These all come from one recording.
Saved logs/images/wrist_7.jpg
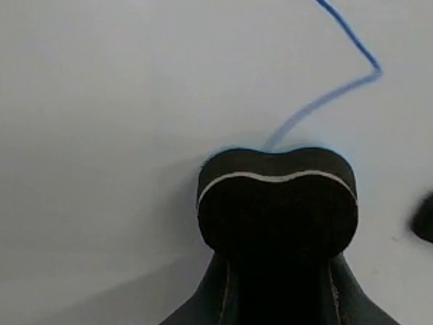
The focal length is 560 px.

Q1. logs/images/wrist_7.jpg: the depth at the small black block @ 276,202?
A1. That's 127 millimetres.

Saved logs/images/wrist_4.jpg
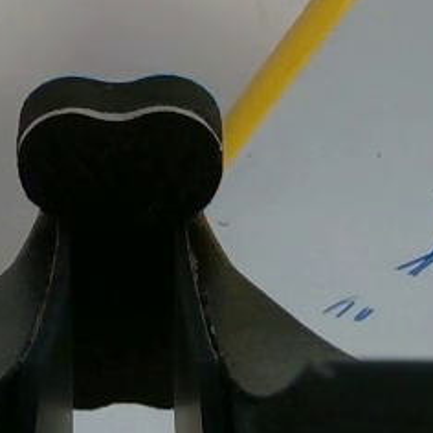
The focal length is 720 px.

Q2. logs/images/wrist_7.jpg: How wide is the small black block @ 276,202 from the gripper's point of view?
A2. About 25 millimetres, judging by the image.

